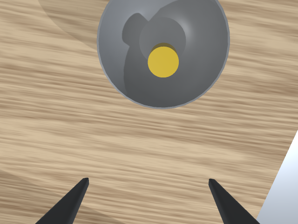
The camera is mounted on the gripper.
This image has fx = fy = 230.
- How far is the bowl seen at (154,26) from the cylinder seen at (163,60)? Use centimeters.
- 6.6 centimeters
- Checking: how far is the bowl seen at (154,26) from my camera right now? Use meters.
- 0.391 meters
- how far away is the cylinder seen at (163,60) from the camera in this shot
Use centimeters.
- 36.9 centimeters
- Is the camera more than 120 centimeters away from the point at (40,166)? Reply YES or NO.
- NO
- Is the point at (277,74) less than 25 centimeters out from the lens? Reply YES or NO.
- NO
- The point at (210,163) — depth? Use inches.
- 19.8 inches
